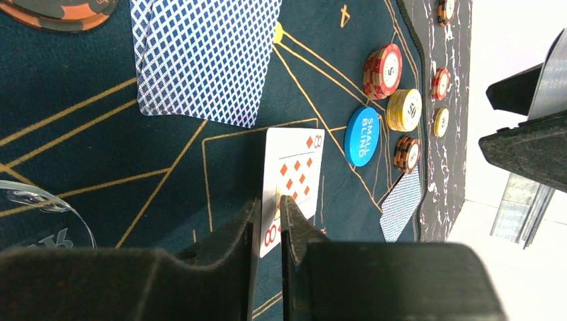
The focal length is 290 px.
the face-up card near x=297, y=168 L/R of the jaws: right
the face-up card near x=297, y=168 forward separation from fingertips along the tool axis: 2.5cm
